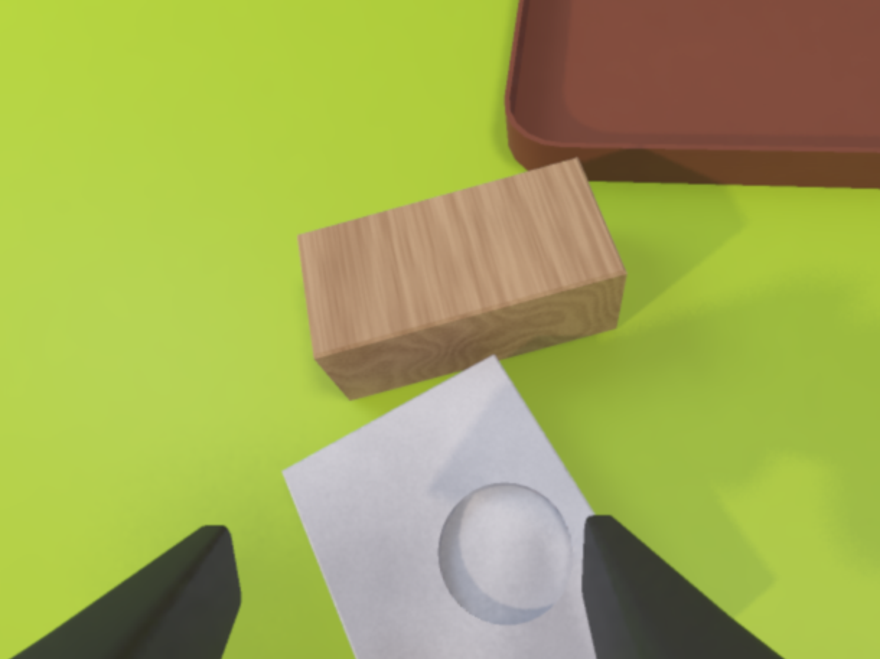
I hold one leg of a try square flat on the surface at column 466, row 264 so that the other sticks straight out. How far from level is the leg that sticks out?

90 degrees.

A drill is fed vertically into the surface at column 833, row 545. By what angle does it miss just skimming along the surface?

90 degrees.

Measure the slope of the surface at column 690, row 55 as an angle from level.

0 degrees.

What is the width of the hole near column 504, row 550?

3 centimeters.

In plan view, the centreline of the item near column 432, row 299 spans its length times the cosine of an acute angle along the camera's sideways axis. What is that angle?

12 degrees.

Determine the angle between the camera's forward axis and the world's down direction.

28 degrees.

